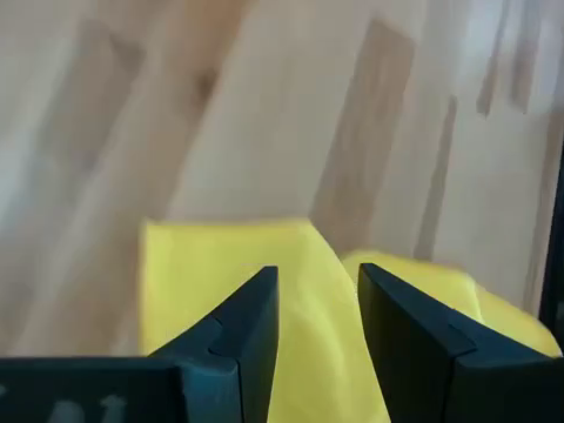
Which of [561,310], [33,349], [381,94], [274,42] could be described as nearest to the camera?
[33,349]

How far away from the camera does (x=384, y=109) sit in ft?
0.950

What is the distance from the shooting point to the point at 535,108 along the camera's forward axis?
0.356 metres

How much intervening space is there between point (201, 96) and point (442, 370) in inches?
8.47

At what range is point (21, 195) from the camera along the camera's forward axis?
195 mm

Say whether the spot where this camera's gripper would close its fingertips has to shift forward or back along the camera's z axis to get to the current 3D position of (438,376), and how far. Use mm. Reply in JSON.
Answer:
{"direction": "back", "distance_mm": 47}

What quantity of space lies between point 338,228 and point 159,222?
11.8 centimetres

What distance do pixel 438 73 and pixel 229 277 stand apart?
0.795 ft

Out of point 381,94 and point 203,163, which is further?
point 381,94

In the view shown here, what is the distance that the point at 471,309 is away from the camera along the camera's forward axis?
0.271 metres

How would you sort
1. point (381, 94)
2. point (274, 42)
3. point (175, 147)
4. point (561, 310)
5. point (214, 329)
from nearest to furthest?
point (214, 329)
point (175, 147)
point (274, 42)
point (381, 94)
point (561, 310)

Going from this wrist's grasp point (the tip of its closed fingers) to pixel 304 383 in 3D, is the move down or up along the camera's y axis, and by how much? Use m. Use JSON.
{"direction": "down", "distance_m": 0.075}

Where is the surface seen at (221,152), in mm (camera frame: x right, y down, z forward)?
(-38, -37, 238)

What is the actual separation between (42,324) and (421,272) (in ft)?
0.775

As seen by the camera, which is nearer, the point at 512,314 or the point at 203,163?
the point at 203,163

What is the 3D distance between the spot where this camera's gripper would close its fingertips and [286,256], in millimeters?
112

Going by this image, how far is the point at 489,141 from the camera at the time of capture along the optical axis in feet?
1.076

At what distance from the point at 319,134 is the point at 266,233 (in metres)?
0.085

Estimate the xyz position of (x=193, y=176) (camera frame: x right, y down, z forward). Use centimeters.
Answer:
(-5.3, -2.1, 22.9)

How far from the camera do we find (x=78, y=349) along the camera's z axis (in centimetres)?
19.7

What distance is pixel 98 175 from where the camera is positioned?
0.210 meters

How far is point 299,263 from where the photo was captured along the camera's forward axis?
0.220 m

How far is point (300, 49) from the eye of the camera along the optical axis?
268mm

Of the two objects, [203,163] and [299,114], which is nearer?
[203,163]

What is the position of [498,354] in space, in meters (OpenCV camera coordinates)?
(0.033, 0.022, 0.058)

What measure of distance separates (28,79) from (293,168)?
15.8 cm

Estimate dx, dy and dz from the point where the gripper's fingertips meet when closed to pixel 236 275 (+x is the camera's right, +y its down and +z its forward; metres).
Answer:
(-0.036, 0.016, 0.106)
